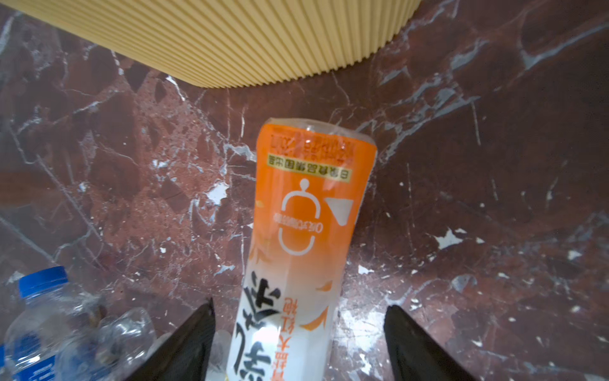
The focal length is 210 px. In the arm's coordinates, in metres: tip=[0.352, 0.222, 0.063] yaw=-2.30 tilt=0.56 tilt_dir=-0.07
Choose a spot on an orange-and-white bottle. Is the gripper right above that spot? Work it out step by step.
Orange-and-white bottle: pixel (309, 204)
Going straight down, the gripper lands at: (298, 309)
Gap right in the picture ≈ 0.008 m
Gap up in the picture ≈ 0.046 m
Picture right, in the arm's axes = (cos(yaw), sin(yaw)) = (cos(-2.30), sin(-2.30)) = (-0.666, -0.746)
Picture up, in the arm's axes = (-sin(yaw), cos(yaw)) = (0.746, -0.666)
Move = gap right * picture right + gap up * picture up = 0.008 * (-0.666, -0.746) + 0.046 * (0.746, -0.666) = (0.029, -0.037) m
Goal = tip + move = (0.352, 0.222) + (0.029, -0.037) = (0.381, 0.185) m
Distance to move = sqrt(0.029^2 + (-0.037)^2) = 0.047 m
Lined up (within 0.02 m)? 0.047 >= 0.02, so no
